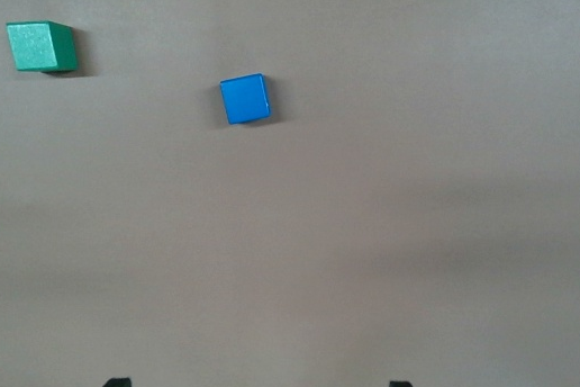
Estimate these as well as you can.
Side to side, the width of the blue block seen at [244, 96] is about 5.0 cm.
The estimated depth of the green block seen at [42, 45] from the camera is 47.8 cm.
